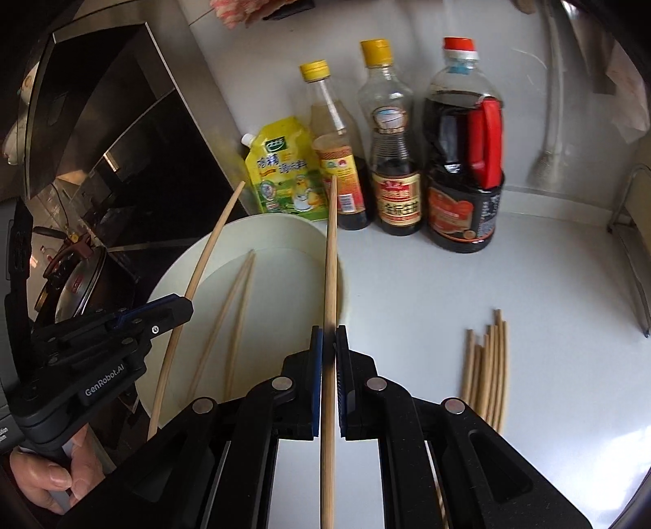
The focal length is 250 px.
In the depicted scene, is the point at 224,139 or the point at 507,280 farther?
the point at 224,139

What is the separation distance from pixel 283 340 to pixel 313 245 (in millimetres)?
120

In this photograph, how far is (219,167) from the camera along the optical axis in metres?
0.324

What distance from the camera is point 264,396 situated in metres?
0.069

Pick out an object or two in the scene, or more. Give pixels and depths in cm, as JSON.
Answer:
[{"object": "white counter", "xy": [529, 264], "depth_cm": 25.5}]

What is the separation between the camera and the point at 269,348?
10.41 inches

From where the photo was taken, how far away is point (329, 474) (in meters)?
0.092

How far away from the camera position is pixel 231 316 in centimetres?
30.6

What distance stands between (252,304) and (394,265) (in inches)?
7.48

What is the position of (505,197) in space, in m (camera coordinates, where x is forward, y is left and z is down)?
(0.299, -0.275, -0.124)

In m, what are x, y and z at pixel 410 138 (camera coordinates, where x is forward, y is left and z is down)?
(0.237, -0.093, -0.155)

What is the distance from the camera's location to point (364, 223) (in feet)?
1.204

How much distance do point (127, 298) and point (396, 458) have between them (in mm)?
459

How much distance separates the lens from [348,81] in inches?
9.92

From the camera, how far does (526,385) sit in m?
0.178

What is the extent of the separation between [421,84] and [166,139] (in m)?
0.372

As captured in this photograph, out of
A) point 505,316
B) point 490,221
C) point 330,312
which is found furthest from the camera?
point 490,221

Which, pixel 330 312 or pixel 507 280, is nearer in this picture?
pixel 330 312
